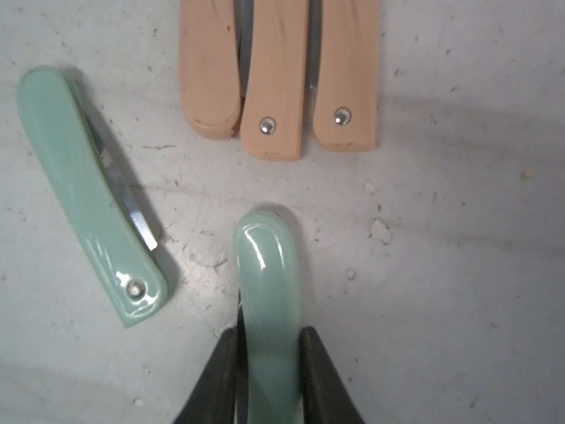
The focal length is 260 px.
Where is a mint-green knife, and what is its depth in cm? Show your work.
Location: (101, 210)
Opposite edges: (28, 71), (154, 311)
Apparent span = sqrt((154 - 28)**2 + (311 - 71)**2) = 271 px
Actual span ~ 9.4 cm
Distance = focal length * actual span / apparent span = 260 * 9.4 / 271 = 9.0 cm
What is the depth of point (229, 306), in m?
0.10
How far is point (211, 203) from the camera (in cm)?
9.8
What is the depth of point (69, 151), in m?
0.09
